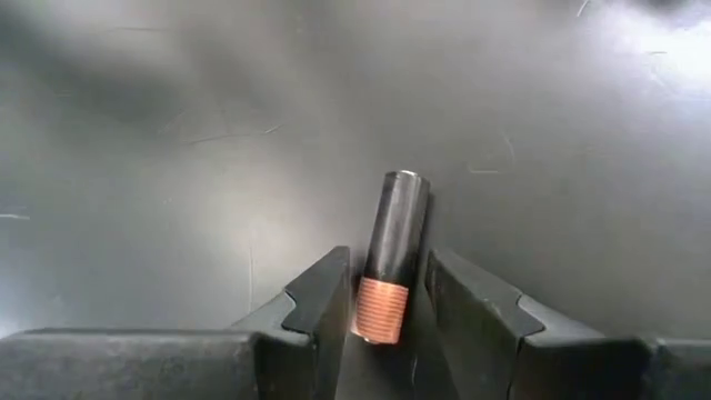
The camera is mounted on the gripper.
The distance from the camera to the dark copper-ended battery located at 391,261 is 9.8 cm.
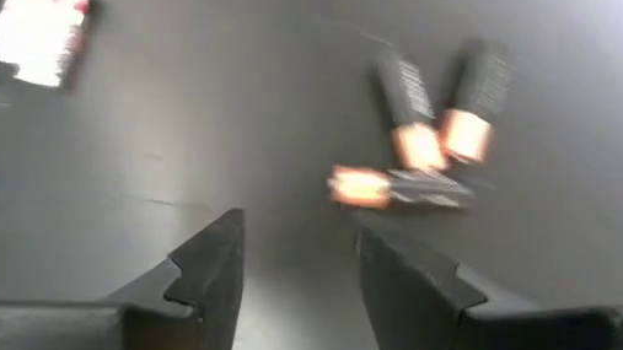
The distance from the camera to the dark copper-ended battery located at 484,82 is 15.9 cm.
